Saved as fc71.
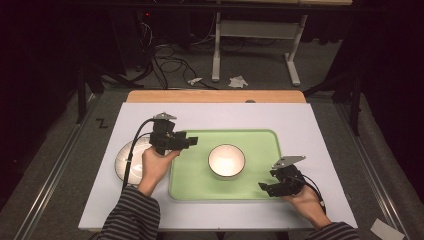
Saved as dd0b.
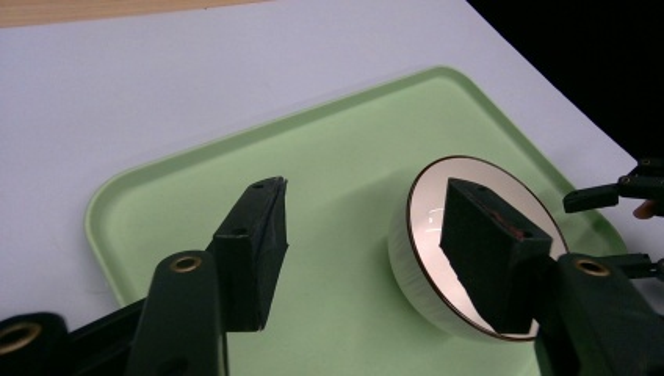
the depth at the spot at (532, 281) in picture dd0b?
about 2.9 in
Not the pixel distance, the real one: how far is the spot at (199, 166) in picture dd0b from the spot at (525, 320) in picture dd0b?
about 9.9 in
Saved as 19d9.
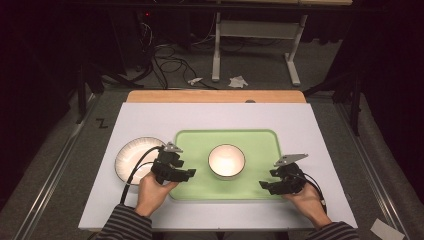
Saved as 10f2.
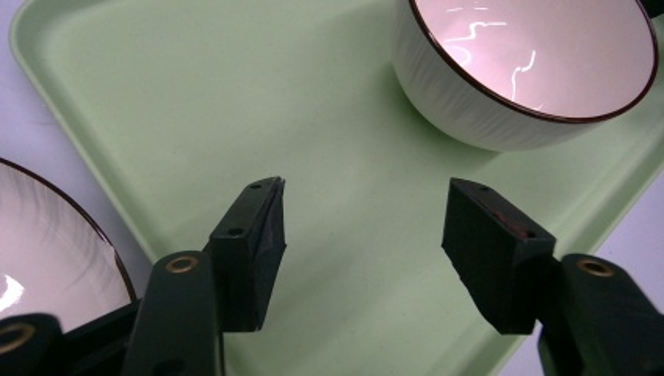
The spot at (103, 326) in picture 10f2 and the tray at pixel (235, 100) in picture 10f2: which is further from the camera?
the tray at pixel (235, 100) in picture 10f2
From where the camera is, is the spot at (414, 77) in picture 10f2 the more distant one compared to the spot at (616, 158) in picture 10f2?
no
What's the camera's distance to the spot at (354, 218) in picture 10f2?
about 8.9 in
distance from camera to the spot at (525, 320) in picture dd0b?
about 3.0 in
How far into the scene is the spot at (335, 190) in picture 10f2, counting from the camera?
about 9.1 in
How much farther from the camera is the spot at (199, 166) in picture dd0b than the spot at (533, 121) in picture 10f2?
3.4 in
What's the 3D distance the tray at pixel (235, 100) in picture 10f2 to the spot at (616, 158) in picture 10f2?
about 12.8 in
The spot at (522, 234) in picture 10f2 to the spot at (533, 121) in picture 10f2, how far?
about 5.5 in
